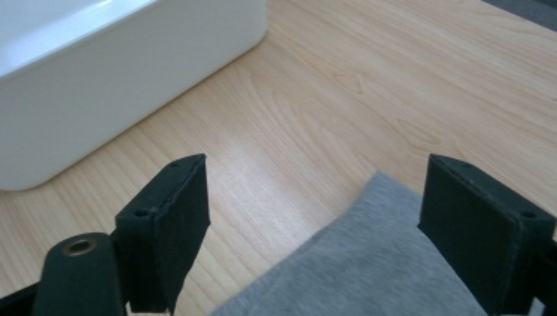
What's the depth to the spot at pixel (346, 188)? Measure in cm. About 22.7 centimetres from the camera.
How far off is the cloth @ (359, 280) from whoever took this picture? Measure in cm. Looks like 16.7 centimetres.
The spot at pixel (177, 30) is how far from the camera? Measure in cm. Somewhere near 22.8 centimetres.
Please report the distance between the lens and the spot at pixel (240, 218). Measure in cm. The spot at pixel (240, 218) sits about 22.1 centimetres away.
